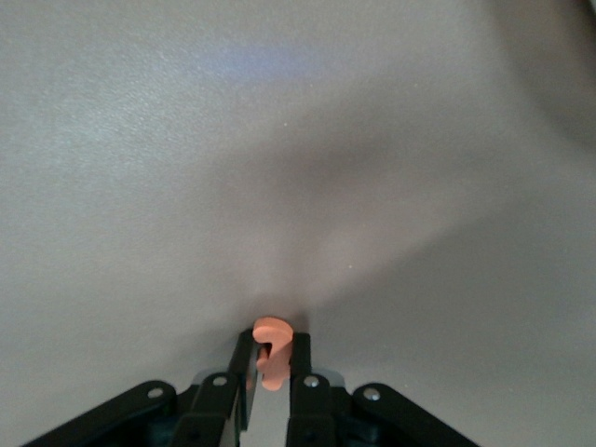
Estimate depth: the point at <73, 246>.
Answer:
14.8 cm
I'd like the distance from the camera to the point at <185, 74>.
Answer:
13.3 cm
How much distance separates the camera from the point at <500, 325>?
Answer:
16.0 cm
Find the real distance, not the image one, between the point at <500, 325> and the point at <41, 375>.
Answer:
20.9 cm
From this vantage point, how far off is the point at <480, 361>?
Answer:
16.4 cm
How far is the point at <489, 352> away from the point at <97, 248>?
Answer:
17.8 cm
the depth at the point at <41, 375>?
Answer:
16.2 cm
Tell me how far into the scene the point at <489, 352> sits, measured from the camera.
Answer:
16.3 cm
